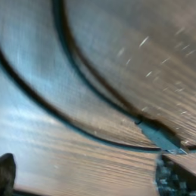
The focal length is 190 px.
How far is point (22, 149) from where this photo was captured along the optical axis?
0.570ft

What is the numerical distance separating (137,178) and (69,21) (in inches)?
7.13

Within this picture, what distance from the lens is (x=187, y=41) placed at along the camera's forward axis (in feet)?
0.274

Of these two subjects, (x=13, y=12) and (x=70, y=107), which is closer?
(x=13, y=12)

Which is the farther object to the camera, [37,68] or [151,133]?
[151,133]

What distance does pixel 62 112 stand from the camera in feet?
0.417

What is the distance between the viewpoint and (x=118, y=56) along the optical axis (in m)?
0.091

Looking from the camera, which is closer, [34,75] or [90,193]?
[34,75]

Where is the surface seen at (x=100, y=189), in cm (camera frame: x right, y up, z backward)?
(0.3, -11.4, -24.3)

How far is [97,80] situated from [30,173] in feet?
0.557

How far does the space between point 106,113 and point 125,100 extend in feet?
0.056

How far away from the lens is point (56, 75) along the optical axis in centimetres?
10.3

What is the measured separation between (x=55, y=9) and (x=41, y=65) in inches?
1.22

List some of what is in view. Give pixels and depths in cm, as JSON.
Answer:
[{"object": "silver-tipped plug", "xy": [164, 139], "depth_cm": 13.9}]

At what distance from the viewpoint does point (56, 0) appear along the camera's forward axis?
2.87 inches

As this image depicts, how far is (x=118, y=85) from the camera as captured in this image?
10.5 cm

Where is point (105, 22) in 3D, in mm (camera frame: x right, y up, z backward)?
(3, 31, -79)

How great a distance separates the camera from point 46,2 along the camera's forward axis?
0.073 meters
